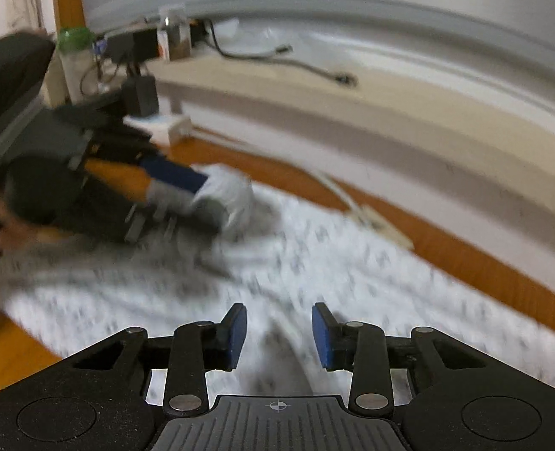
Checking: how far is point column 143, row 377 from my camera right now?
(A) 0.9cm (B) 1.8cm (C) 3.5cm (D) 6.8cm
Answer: D
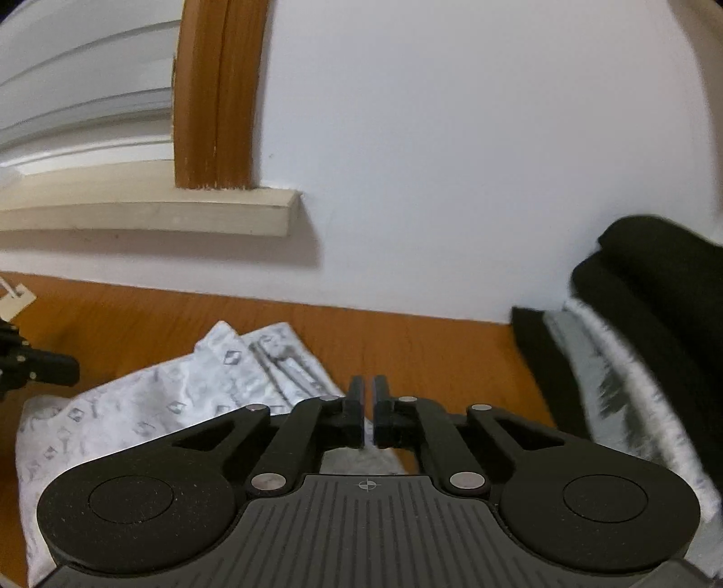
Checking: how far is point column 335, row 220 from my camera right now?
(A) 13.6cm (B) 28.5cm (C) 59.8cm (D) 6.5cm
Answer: B
